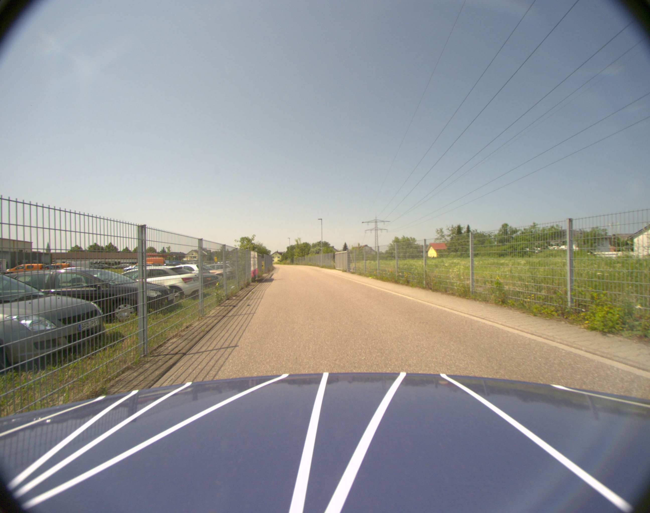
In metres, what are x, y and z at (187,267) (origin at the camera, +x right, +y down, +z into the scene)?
(-3.21, 0.19, 5.27)

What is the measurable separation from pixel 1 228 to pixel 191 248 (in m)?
3.64

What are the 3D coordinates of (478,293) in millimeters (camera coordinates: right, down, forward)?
(5560, 1258, 8337)

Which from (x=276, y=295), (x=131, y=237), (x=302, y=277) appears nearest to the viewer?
(x=131, y=237)

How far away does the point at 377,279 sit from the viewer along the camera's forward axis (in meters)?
14.3

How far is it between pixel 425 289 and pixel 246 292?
829 cm

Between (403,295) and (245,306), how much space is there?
5.99 m

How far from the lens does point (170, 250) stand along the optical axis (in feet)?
14.8

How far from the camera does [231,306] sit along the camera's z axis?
8.02m

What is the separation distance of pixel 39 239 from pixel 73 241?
1.26 feet

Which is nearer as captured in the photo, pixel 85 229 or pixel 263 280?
pixel 85 229

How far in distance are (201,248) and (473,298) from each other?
8.14m

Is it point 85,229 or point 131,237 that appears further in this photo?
point 131,237

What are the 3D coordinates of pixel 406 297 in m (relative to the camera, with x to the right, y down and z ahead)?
(2.95, 1.44, 8.42)

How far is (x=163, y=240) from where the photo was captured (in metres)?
4.27

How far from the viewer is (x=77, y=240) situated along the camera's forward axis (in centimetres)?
257

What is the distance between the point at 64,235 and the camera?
2.43 m

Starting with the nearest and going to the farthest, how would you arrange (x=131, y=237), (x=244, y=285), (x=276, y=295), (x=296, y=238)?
(x=131, y=237)
(x=276, y=295)
(x=244, y=285)
(x=296, y=238)

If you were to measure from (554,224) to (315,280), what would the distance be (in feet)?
158

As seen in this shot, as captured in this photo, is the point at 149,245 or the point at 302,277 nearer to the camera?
the point at 149,245

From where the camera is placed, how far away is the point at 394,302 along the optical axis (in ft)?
25.8

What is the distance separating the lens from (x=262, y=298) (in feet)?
31.6

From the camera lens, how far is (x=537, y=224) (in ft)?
134
